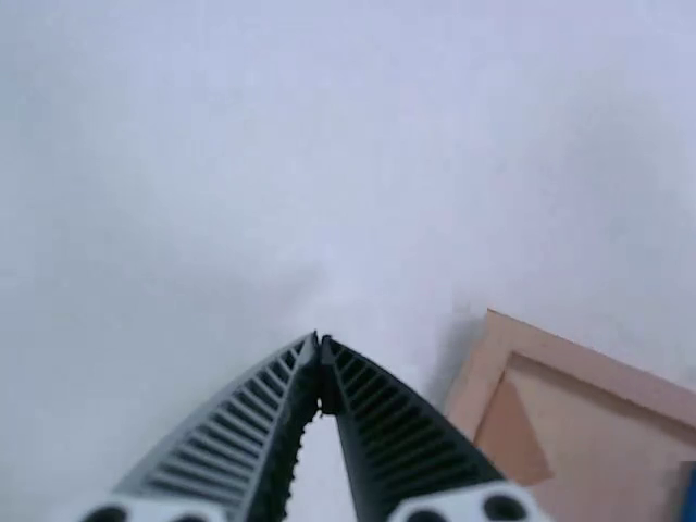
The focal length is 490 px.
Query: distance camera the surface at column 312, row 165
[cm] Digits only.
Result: 18.5
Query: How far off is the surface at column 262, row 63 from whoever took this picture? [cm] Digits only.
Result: 19.0
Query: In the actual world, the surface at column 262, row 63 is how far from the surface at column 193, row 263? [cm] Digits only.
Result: 8.1
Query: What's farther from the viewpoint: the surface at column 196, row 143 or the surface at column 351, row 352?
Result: surface at column 196, row 143
